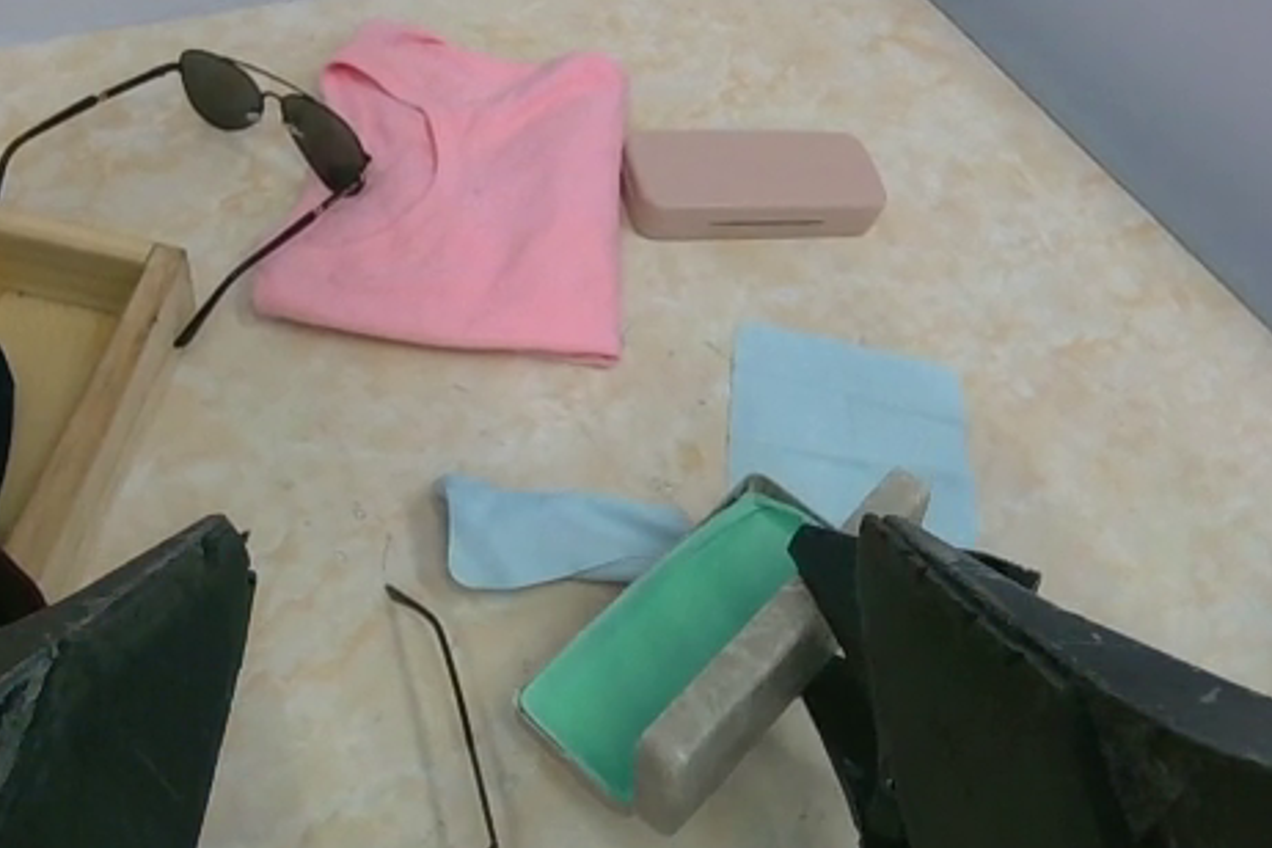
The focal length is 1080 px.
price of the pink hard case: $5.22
how long is the pink case at (750, 185) actually, not in the image
Use millimeters.
Answer:
About 169 mm, I think.
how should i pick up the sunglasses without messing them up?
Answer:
grip them gently by the frame and avoid touching or scratching the lenses.
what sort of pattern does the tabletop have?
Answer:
mottled, marble-like beige
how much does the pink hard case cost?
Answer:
$5.22
Of the grey case at (730, 684) and the folded pink shirt at (469, 218), which sits deeper in the scene?
Answer:
That would be the folded pink shirt.
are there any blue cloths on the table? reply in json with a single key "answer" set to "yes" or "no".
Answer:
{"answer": "yes"}
